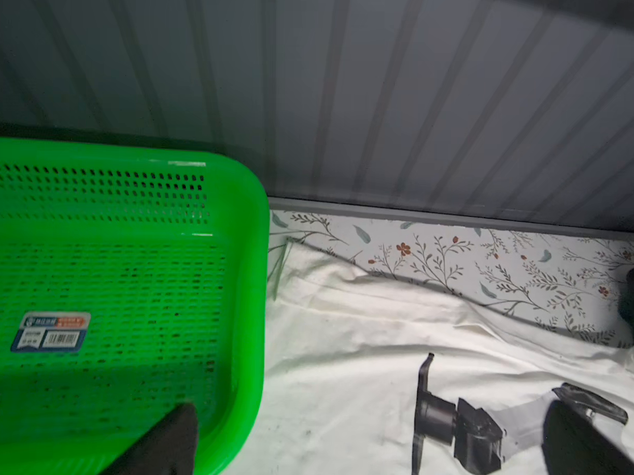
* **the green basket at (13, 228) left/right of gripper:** left
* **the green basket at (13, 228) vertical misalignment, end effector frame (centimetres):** 7.6 down
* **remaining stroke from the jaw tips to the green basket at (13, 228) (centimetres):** 25.8
